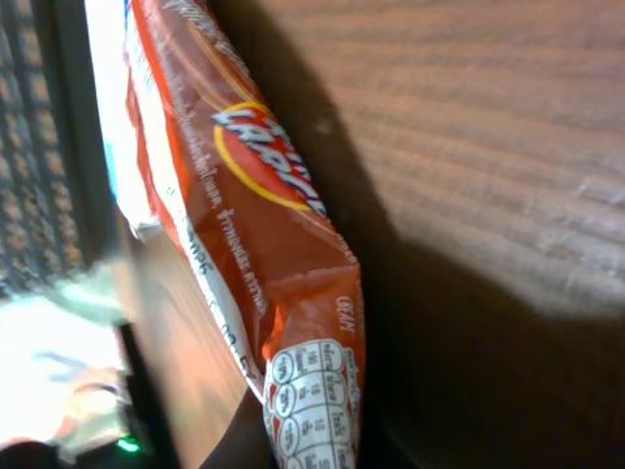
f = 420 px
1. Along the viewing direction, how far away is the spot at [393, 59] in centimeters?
roughly 6.3 cm
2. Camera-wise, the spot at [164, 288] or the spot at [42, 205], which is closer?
the spot at [164, 288]
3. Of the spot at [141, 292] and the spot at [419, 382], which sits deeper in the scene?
the spot at [141, 292]
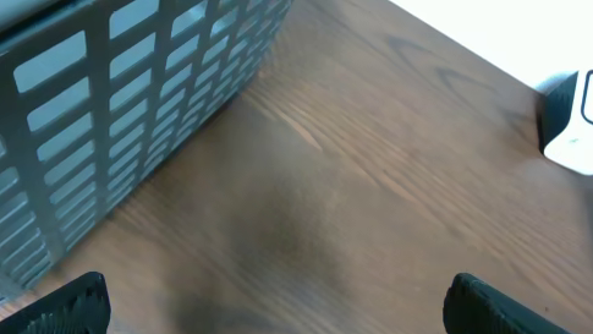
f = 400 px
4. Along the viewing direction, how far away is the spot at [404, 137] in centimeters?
roughly 48.7 cm
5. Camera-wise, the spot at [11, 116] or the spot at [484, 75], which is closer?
the spot at [11, 116]
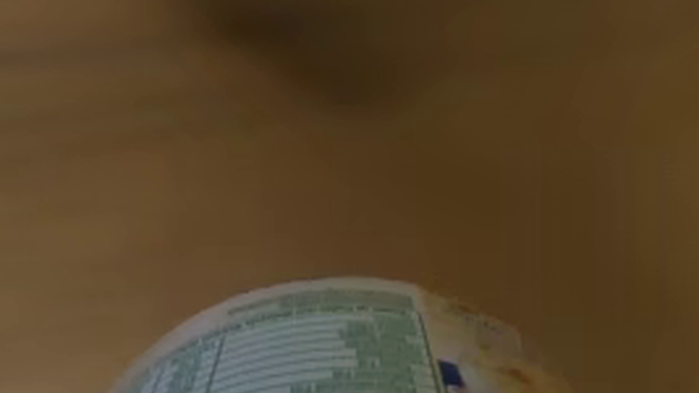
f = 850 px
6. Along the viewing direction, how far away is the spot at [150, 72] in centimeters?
roughly 27.9 cm
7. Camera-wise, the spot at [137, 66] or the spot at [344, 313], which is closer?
the spot at [344, 313]
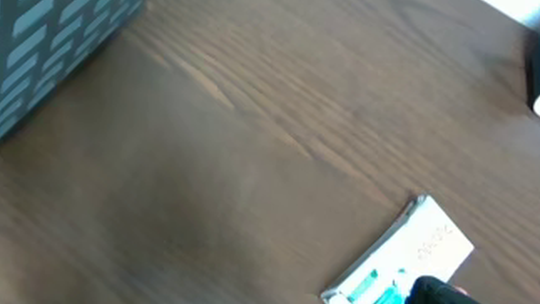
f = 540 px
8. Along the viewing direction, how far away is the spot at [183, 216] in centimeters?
roughly 37.3 cm
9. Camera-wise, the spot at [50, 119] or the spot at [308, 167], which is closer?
the spot at [50, 119]
